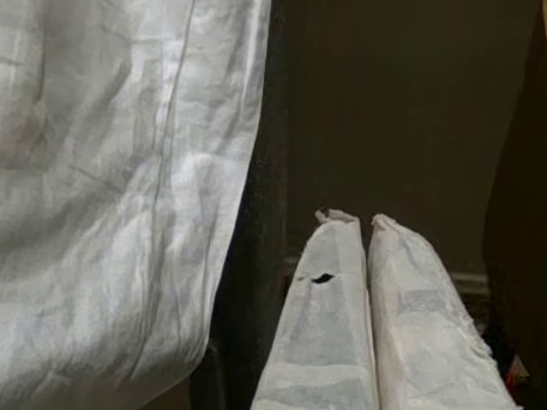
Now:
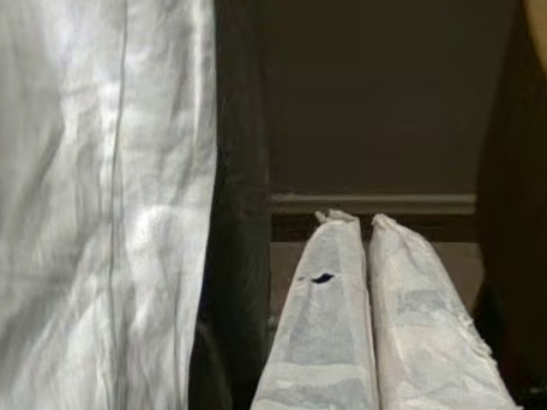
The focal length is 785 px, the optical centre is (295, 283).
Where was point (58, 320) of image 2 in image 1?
[107, 220]
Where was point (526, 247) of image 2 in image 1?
[532, 248]
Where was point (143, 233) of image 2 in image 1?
[187, 173]
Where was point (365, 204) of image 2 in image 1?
hidden
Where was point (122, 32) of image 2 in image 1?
out of view
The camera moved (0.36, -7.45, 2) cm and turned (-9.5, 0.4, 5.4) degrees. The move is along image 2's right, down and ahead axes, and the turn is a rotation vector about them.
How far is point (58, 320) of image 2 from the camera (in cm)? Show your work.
Same point in image 1: (107, 220)
Lens distortion: small
Corrected for the turn = (107, 220) rotated by (9.5, -0.4, -5.4) degrees = (85, 105)
Parallax in y = 105 − 320 = -215 px
Pixels from centre = 105 − 283 = -178 px
Depth = (focal length × move down − pixels from centre × move ahead) ÷ parallax = (785 × (-7.45) − (-178) × 2) ÷ (-215) = (-5848.25 − (-356)) ÷ (-215) = -5492.25 ÷ (-215) = 25.5 cm
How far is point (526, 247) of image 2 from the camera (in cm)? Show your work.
Same point in image 1: (532, 248)
Lens distortion: small
Corrected for the turn = (532, 248) rotated by (9.5, -0.4, -5.4) degrees = (521, 93)
Parallax in y = 93 − 247 = -154 px
Pixels from centre = 93 − 283 = -190 px
Depth = (focal length × move down − pixels from centre × move ahead) ÷ parallax = (785 × (-7.45) − (-190) × 2) ÷ (-154) = (-5848.25 − (-380)) ÷ (-154) = -5468.25 ÷ (-154) = 35.5 cm
